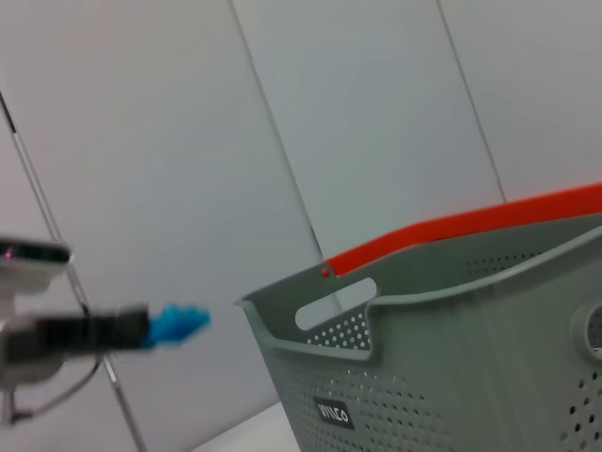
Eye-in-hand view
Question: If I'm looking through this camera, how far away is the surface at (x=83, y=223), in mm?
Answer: 792 mm

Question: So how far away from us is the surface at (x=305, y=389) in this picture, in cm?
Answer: 49 cm

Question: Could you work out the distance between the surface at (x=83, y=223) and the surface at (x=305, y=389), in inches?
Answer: 18 in

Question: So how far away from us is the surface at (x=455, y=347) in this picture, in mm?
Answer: 308 mm

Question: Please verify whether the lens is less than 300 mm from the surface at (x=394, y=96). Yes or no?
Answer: no

